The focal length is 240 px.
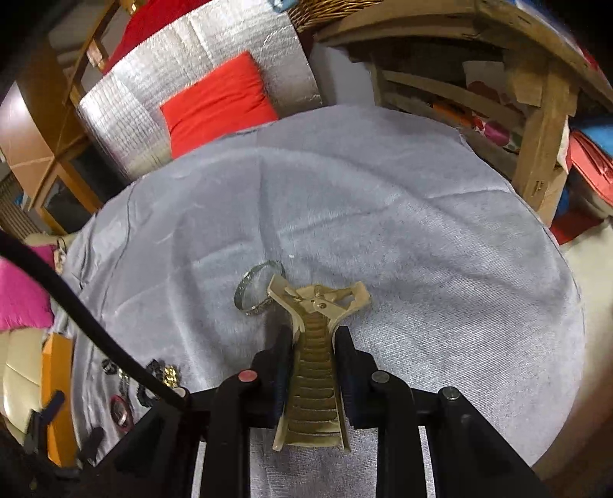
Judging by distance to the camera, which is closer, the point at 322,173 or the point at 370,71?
the point at 322,173

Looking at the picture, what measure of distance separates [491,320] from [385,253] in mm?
114

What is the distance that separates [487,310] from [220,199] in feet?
1.335

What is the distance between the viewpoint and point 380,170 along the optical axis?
28.3 centimetres

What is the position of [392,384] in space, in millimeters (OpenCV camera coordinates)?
(28, 39, 69)

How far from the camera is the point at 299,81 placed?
0.690m

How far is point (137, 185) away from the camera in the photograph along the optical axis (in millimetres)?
557

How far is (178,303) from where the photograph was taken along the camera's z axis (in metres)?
0.260

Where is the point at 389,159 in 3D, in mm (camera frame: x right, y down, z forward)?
(112, -155, 295)

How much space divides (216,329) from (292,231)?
138 mm

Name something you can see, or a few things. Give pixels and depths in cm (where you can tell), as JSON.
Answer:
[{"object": "silver bangle", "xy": [259, 289]}, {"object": "grey cloth", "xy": [422, 230], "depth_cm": 21.1}]

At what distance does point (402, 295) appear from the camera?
0.178m

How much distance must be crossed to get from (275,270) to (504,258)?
0.766 feet

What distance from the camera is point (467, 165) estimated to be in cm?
25.6

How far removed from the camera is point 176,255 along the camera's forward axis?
323 mm

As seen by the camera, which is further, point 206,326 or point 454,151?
point 454,151

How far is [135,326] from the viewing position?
0.272 meters

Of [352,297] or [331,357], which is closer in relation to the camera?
[331,357]
